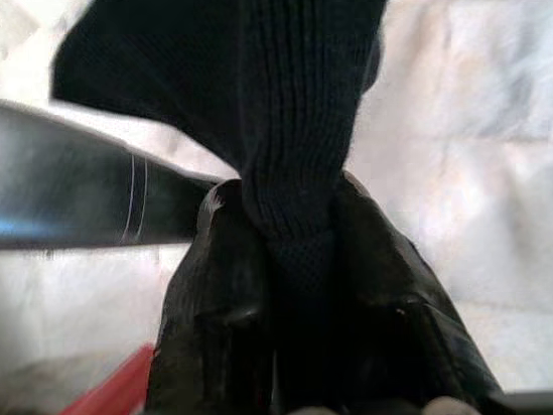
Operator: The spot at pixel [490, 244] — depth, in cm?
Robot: 76.3
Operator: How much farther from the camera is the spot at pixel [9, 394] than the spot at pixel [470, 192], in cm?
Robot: 11.6
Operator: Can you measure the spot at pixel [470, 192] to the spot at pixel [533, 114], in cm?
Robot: 18.3
